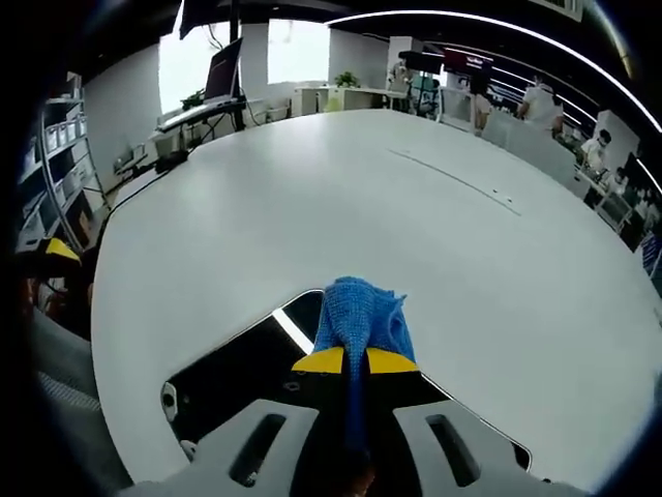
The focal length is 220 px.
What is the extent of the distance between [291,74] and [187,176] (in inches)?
196.97

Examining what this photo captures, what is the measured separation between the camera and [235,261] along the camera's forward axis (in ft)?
0.603

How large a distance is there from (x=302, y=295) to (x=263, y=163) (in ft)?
0.981

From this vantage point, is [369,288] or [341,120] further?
[341,120]

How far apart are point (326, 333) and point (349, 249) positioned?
3.81 inches

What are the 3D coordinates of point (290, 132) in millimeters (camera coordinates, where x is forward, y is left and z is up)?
(524, 150, 332)

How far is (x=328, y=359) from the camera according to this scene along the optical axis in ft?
0.289

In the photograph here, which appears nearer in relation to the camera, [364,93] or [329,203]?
[329,203]

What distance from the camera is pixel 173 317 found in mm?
136

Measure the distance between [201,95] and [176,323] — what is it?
9.625 ft

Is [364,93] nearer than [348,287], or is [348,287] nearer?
[348,287]

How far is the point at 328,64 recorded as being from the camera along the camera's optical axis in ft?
12.344

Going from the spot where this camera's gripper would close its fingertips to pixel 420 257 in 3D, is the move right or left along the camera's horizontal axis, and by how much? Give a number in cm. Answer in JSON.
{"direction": "right", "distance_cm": 6.0}

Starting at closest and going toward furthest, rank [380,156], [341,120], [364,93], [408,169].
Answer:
[408,169] < [380,156] < [341,120] < [364,93]

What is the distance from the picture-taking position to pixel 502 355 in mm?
121

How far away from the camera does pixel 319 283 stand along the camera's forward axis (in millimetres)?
171

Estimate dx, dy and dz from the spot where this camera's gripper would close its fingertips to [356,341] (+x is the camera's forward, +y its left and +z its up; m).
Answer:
(-0.025, 0.005, 0.010)

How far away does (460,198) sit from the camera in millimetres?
287

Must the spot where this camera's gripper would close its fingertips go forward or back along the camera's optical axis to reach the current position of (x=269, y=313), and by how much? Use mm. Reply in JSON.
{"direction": "forward", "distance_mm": 21}

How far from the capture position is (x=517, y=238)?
0.227 meters

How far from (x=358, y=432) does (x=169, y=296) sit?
7.43 inches

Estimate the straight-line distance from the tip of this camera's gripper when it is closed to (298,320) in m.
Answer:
0.046

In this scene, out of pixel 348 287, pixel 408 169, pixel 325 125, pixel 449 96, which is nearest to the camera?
pixel 348 287

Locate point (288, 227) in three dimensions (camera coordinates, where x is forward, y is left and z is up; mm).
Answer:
(220, 58, 25)

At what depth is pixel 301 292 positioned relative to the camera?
0.536 feet

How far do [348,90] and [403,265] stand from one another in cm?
378.0

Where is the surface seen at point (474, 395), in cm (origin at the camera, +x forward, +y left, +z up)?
(10.3, -8.8, -9.7)
